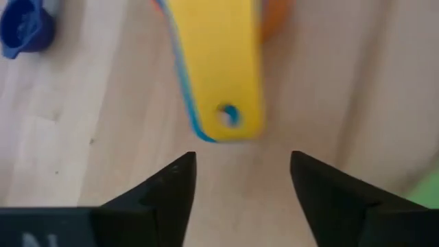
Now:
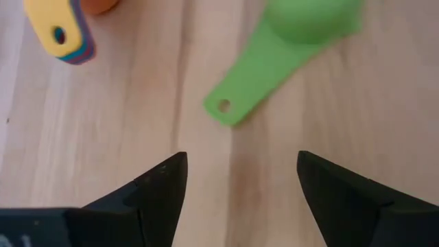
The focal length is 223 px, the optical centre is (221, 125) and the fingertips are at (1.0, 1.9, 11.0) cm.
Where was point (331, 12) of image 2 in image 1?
out of view
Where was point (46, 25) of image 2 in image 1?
[213, 103]
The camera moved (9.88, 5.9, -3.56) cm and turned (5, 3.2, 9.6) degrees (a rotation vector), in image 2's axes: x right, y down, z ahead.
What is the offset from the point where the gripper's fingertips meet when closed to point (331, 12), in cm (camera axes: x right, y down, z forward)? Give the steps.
Same point in image 1: out of view, so can't triangulate
Depth by eye ≈ 12.6 cm
Right of the camera = (x - centre x) * depth / focal length = (331 - 221) * 12.6 / 223 = 6.2 cm
Down from the camera = (y - centre y) * depth / focal length = (12 - 125) * 12.6 / 223 = -6.4 cm
From the fingertips = (right, down, depth) - fingertips = (6.2, -6.4, 12.6) - (1.0, 1.9, 11.0) = (5.2, -8.3, 1.6) cm
Would closing now pinch that exact spot? no
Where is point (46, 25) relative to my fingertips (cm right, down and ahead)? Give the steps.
Same point in image 1: (213, 103)
Lens distortion: small
Corrected for the turn = (213, 103) rotated by (-5, -3.2, -9.6) degrees = (199, 125)
Parallax in x = 199 - 46 = 153 px
Pixels from centre = 199 - 221 = -22 px
Depth = (focal length * move right - pixels from centre * move ahead) / parallax = (223 * 9.88 - (-22) * (-3.56)) / 153 = (2203.24 - 78.32) / 153 = 2124.92 / 153 = 13.9 cm
Right of the camera ≈ -11.1 cm
Down from the camera ≈ -6.3 cm
From the fingertips = (right, down, depth) - fingertips = (-11.1, -6.3, 13.9) - (1.0, 1.9, 11.0) = (-12.1, -8.2, 2.9) cm
Would closing now pinch that exact spot? no
